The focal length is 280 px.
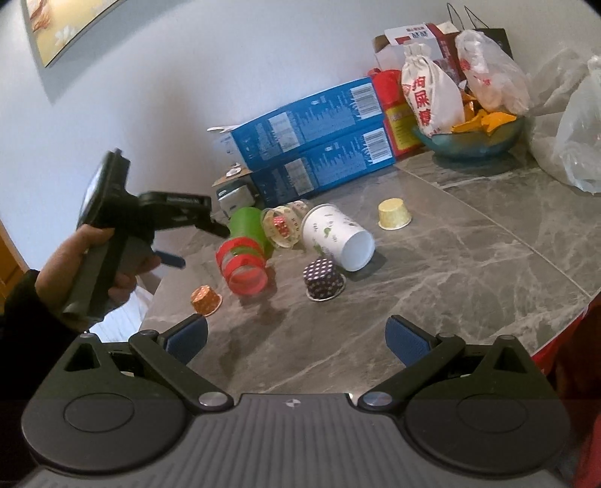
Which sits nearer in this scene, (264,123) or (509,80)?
(509,80)

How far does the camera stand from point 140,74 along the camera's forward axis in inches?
24.48

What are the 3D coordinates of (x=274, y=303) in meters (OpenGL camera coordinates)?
(-0.032, -0.066, -0.352)

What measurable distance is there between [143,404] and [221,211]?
2.677 ft

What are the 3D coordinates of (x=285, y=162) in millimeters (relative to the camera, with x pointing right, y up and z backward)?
(-29, 184, -562)

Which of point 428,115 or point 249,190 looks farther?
point 249,190

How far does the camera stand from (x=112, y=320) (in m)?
0.819

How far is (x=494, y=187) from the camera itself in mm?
341

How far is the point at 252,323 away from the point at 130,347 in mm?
265

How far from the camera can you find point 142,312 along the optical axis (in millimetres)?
821

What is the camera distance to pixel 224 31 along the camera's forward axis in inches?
23.66

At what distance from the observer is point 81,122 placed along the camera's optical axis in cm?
64.6

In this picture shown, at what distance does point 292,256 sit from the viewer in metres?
0.428

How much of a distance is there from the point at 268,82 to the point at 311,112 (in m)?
0.299

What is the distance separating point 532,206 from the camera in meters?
0.271

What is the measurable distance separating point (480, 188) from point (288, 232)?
1.040 ft

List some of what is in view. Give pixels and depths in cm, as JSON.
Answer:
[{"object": "white paper cup", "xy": [338, 240], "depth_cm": 31.5}]

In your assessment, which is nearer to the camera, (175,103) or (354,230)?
(354,230)
